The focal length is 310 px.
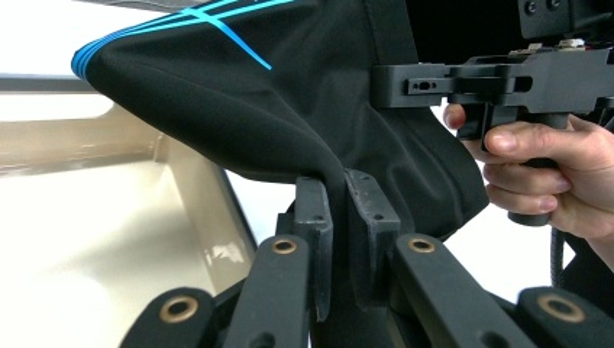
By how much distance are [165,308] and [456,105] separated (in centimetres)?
21.2

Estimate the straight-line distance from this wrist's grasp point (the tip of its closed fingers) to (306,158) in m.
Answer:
0.018

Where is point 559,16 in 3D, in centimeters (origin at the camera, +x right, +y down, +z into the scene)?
(14.6, -9.0, 17.8)

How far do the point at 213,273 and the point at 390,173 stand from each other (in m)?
0.169

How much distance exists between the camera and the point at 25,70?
0.293m

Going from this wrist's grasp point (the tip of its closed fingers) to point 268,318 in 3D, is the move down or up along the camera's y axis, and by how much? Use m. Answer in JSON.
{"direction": "down", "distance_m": 0.017}

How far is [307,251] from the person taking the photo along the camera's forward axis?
7.0cm

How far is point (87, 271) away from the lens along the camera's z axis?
22.8 cm

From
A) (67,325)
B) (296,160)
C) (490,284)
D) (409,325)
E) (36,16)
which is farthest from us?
(490,284)

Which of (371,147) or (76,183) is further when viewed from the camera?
(76,183)

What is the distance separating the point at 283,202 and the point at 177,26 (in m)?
0.247

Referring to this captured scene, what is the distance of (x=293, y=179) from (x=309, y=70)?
0.065 meters

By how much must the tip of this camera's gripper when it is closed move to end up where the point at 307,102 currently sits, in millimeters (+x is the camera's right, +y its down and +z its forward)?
(-10, -44, 52)

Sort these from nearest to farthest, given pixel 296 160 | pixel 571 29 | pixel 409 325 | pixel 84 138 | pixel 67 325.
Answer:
pixel 409 325 → pixel 296 160 → pixel 571 29 → pixel 67 325 → pixel 84 138

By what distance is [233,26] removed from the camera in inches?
5.37

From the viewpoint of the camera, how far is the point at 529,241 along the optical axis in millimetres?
559

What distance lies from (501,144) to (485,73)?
0.048m

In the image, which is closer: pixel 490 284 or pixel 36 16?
pixel 36 16

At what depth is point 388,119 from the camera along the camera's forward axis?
182 mm

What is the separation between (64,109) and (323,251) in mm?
256

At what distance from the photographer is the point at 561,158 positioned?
0.188m

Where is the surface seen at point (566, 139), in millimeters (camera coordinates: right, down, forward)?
(153, -20, 182)

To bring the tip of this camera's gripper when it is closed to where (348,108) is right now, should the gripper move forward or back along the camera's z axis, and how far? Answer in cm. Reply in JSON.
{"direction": "forward", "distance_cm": 6.2}

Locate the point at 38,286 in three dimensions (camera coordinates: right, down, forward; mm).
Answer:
(-181, 77, 211)

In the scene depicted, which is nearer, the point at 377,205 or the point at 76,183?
the point at 377,205

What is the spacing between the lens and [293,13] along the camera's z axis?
0.516 feet

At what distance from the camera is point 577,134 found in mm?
184
